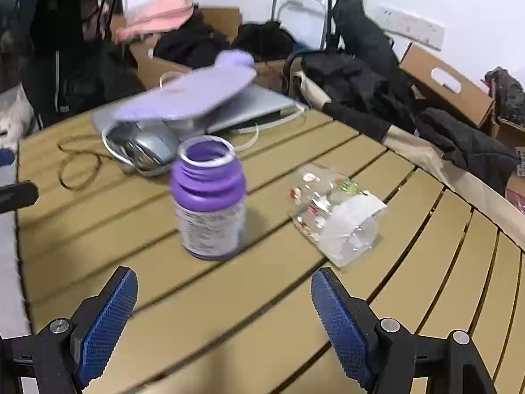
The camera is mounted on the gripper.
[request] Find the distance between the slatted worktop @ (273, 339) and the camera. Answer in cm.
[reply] 19.0 centimetres
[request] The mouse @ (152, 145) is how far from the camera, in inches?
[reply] 11.9 inches
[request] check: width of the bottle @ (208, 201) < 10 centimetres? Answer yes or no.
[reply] yes
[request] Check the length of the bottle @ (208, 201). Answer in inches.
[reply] 4.2 inches
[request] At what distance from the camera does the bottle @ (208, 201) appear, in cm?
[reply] 20.5 centimetres
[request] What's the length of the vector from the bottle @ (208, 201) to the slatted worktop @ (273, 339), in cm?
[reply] 11.9 centimetres
